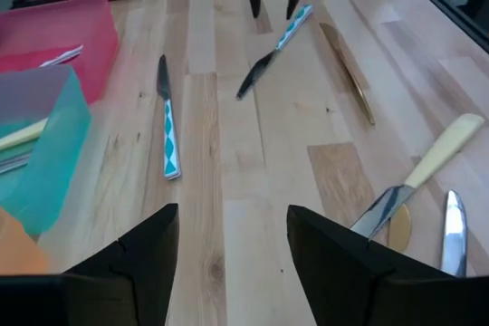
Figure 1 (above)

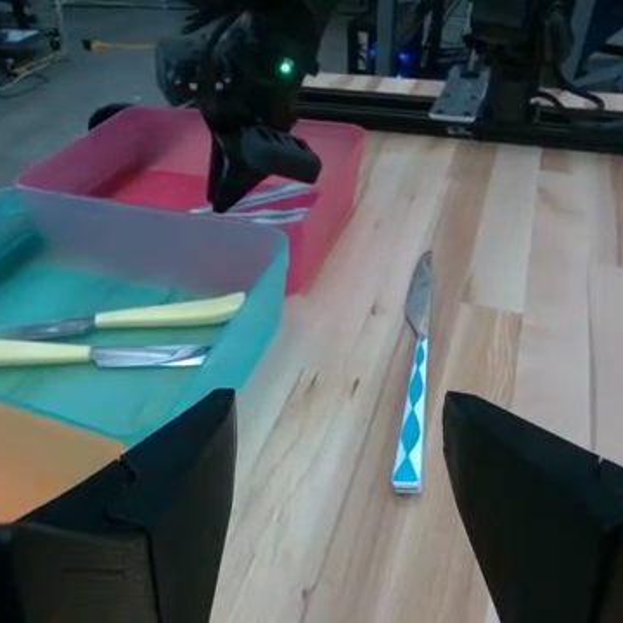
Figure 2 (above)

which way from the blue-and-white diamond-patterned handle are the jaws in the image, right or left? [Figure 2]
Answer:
left
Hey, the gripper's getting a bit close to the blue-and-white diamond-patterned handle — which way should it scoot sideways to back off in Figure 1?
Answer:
right
